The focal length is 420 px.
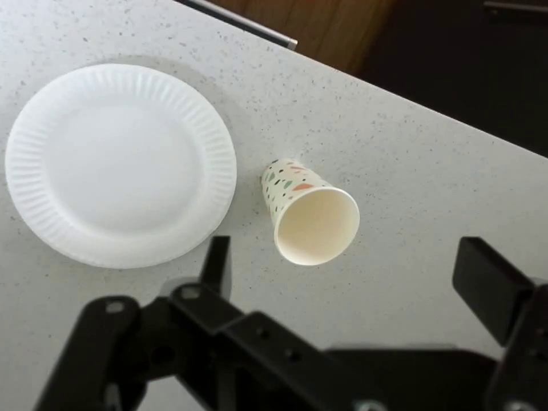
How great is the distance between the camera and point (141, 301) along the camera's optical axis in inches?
20.16

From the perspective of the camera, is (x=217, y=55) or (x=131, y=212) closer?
(x=217, y=55)

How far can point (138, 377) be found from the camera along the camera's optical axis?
4.32 inches

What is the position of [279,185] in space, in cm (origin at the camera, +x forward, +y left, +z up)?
(41.8, -0.6, 2.0)

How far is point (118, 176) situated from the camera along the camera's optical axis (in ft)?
1.39

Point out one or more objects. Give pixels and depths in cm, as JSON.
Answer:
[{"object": "white paper plate", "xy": [123, 165], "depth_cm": 41.9}, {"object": "paper cup", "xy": [318, 226], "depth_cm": 42.7}]

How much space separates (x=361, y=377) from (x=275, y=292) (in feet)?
1.63

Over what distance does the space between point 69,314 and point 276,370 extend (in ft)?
1.59

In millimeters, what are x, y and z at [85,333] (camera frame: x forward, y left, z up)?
(97, 44, -30)

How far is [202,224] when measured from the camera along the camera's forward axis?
469mm

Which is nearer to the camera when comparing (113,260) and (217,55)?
(217,55)

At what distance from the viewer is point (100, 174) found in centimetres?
41.6

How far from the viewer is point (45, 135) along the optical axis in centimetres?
37.8

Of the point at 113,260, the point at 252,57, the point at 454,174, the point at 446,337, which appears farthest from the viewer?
the point at 446,337

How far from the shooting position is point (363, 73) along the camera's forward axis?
128.0 cm

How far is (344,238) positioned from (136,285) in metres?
0.26

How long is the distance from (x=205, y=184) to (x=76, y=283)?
0.19 meters

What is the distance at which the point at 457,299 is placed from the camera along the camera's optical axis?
68.2 centimetres
